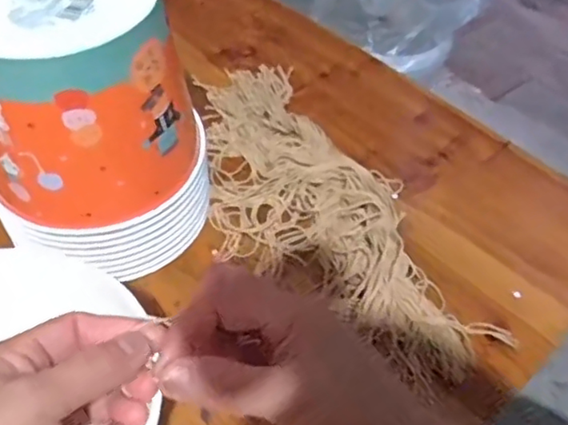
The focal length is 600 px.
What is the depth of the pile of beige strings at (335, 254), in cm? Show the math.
Opposite edges: (194, 83), (473, 351)
True span ≈ 32.7 cm
Span in the image = √((473 - 194)² + (351 - 83)²) = 387 px
Depth = focal length · true span / span in the image = 600 · 32.7 / 387 = 50.7 cm
